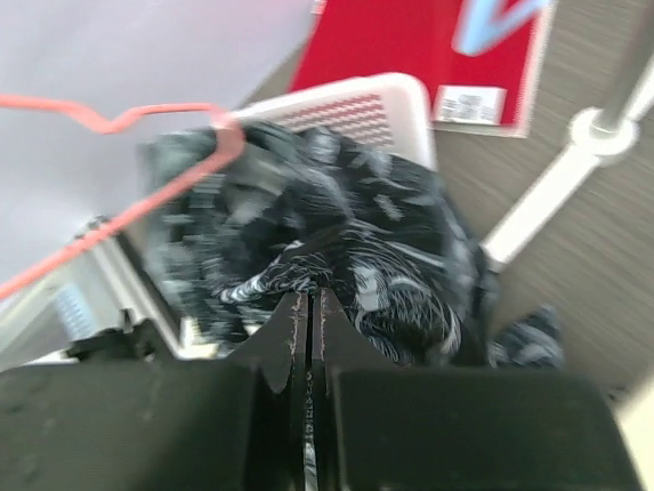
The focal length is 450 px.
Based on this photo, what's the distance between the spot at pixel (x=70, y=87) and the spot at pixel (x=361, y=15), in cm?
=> My estimate is 41.2 centimeters.
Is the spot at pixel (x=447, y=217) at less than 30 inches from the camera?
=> yes
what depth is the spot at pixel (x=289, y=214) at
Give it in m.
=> Roughly 0.358 meters.
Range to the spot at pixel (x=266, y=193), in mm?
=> About 360 millimeters from the camera.
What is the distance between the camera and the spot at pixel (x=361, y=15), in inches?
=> Estimated at 25.8 inches.
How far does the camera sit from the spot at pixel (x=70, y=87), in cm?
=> Estimated at 54.9 centimeters.
